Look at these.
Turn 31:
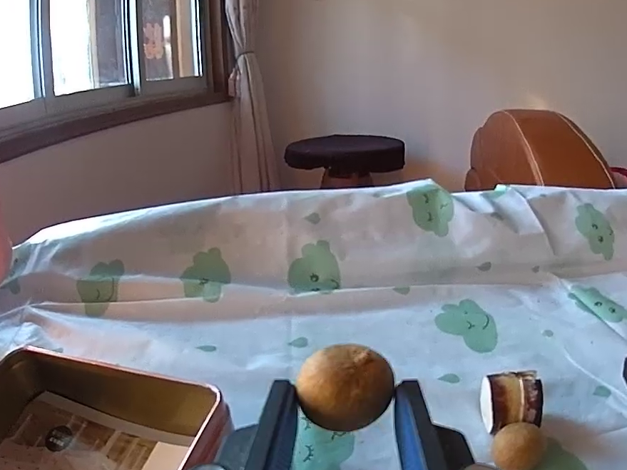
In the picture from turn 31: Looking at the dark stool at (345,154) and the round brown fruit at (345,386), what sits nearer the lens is the round brown fruit.
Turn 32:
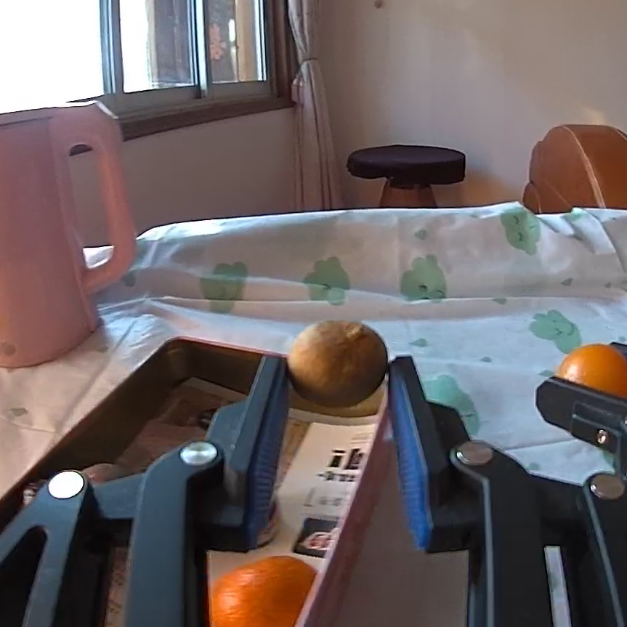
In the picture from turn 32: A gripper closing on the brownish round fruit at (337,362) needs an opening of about 3 centimetres.
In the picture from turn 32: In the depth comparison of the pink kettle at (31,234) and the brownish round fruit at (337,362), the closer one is the brownish round fruit.
